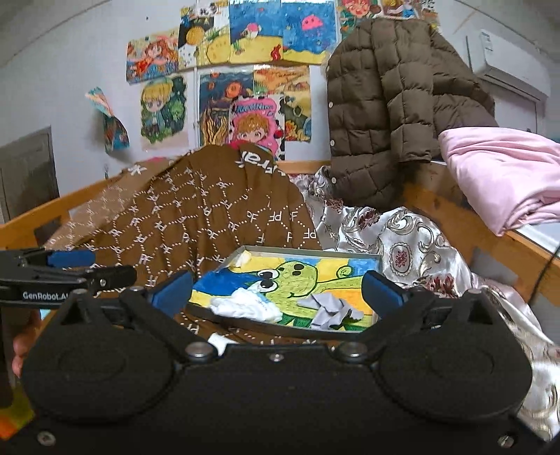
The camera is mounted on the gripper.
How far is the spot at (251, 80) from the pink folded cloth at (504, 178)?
About 110.3 centimetres apart.
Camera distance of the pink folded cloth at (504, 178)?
Around 39.3 centimetres.
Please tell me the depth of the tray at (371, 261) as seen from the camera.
64.8 centimetres from the camera.
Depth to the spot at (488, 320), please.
The depth is 6.5 centimetres.
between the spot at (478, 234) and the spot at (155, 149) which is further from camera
It would be the spot at (155, 149).
